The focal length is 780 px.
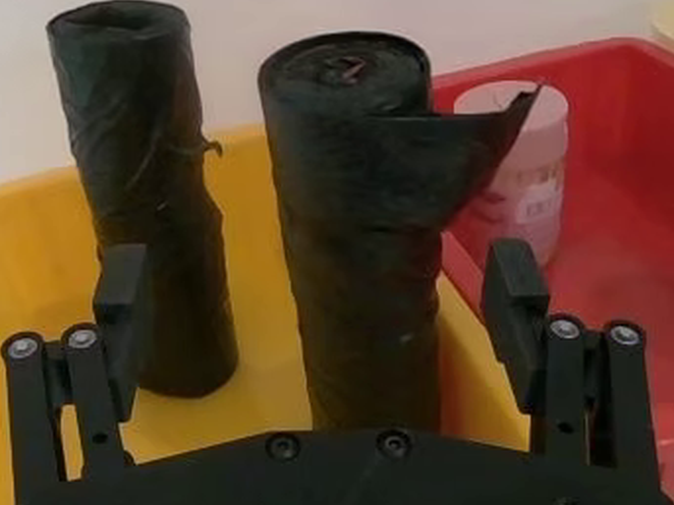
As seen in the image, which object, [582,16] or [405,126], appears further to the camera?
[582,16]

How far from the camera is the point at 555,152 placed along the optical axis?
37.8cm

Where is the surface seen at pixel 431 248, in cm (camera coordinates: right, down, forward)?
(2.7, -0.1, 22.9)

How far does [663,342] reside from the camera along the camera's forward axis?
36.3cm

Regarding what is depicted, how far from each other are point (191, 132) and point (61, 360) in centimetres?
17.1

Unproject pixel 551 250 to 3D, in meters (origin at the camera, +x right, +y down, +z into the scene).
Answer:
(0.112, -0.002, 0.414)

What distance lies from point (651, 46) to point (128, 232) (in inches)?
12.70

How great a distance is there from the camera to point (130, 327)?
0.158 m

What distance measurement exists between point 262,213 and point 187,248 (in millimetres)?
92

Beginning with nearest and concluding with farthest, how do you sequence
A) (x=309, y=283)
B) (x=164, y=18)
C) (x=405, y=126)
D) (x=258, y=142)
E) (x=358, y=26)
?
(x=405, y=126)
(x=309, y=283)
(x=164, y=18)
(x=258, y=142)
(x=358, y=26)

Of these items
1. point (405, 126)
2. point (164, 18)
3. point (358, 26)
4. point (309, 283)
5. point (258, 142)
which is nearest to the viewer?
point (405, 126)

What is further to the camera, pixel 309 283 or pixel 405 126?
pixel 309 283

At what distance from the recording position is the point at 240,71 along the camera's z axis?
0.454 meters

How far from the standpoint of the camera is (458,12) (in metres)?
0.491

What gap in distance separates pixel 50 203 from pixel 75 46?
157mm

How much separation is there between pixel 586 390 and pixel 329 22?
1.164ft

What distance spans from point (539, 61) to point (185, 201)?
238 millimetres

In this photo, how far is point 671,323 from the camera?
0.373m

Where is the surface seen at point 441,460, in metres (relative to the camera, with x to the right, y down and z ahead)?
(0.015, 0.031, 0.118)

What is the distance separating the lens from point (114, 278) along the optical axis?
165mm

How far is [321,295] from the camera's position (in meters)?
0.236

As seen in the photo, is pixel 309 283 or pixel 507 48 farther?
pixel 507 48

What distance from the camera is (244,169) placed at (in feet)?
1.295
